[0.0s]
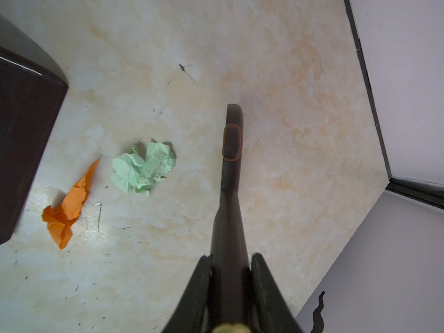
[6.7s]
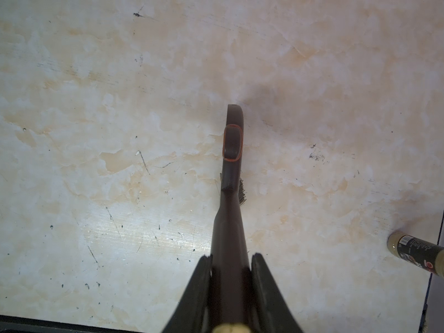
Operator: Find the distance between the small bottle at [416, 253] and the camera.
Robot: Seen from the camera, the small bottle at [416, 253] lies at a depth of 26.5cm.
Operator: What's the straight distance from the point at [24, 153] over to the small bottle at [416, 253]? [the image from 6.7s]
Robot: Between the point at [24, 153] and the small bottle at [416, 253], the distance is 56.1cm.
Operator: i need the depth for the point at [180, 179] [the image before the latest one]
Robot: The point at [180, 179] has a depth from the camera of 25.9cm.
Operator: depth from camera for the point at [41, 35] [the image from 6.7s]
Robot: The camera is separated from the point at [41, 35] by 25.0cm.
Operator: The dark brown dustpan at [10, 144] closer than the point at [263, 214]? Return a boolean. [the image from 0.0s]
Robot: True
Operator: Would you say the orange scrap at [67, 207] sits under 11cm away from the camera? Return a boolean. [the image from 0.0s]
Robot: False
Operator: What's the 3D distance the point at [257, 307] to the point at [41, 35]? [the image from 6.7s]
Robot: The segment joining the point at [257, 307] and the point at [41, 35] has a length of 37.2cm.
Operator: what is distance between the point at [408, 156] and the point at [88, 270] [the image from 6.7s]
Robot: The 3D distance between the point at [408, 156] and the point at [88, 270] comes to 52.5cm.
